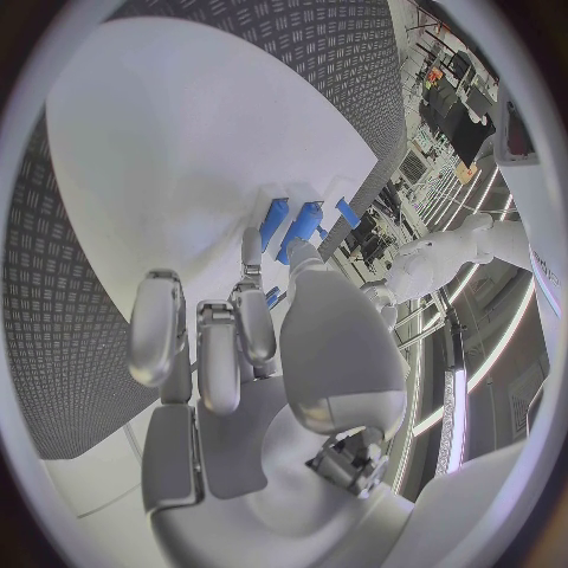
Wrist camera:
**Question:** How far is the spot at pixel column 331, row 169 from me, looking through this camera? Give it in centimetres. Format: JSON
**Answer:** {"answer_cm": 16.2}

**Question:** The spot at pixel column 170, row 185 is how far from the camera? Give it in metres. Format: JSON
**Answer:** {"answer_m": 0.068}

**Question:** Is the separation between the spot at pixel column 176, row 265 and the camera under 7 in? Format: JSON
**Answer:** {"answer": true}

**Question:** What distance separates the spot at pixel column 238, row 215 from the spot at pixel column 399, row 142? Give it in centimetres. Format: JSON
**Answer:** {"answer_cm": 42.1}

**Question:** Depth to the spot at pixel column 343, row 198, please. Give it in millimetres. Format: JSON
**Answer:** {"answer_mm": 243}

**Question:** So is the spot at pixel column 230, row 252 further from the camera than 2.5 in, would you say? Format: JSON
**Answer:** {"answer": true}

